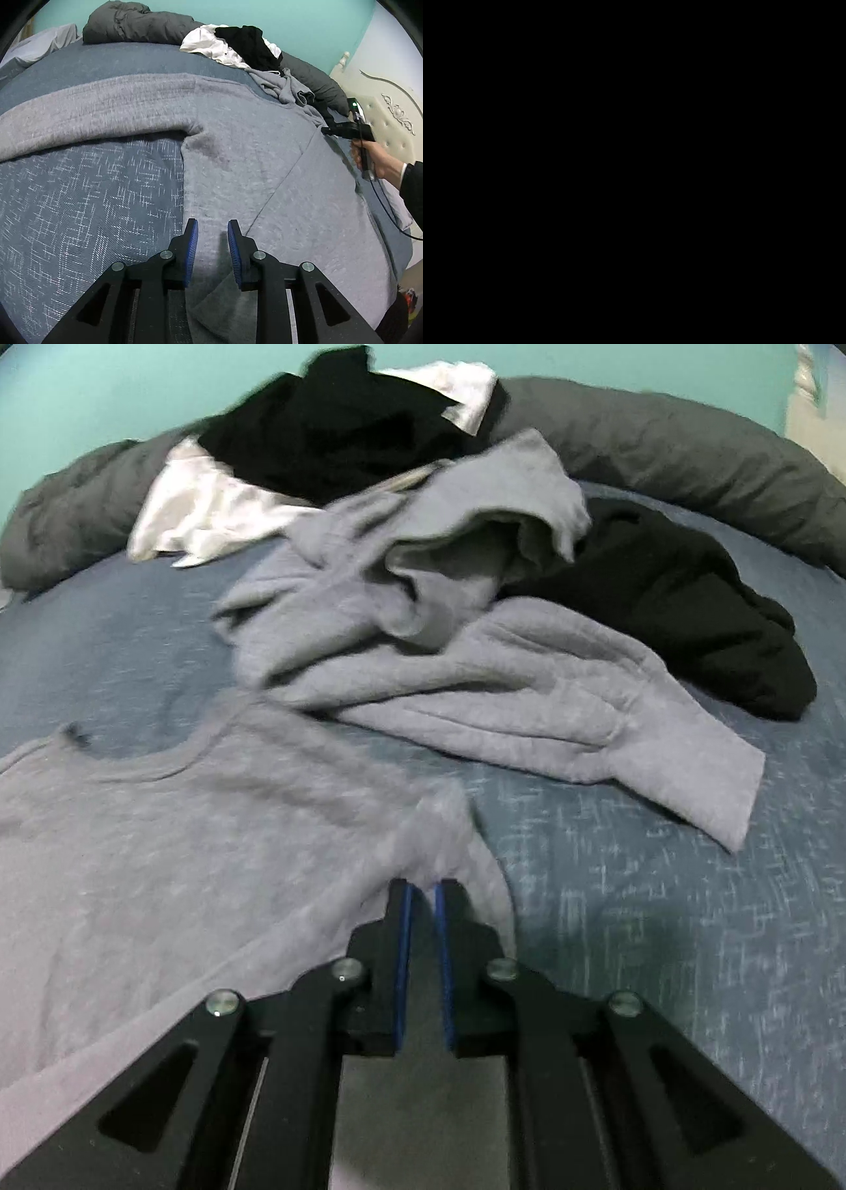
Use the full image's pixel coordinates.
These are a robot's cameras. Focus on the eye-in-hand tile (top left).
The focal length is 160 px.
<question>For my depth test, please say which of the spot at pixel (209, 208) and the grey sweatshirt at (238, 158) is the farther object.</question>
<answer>the grey sweatshirt at (238, 158)</answer>
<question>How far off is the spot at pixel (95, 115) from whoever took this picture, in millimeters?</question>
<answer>around 144 millimeters</answer>
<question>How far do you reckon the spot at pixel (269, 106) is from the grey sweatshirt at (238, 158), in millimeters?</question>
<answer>around 230 millimeters</answer>
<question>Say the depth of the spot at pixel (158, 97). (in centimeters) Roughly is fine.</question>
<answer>around 20 centimeters</answer>
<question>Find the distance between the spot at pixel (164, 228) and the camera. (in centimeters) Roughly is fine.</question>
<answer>around 13 centimeters</answer>
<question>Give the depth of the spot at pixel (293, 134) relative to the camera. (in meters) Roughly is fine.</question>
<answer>around 0.29 meters</answer>
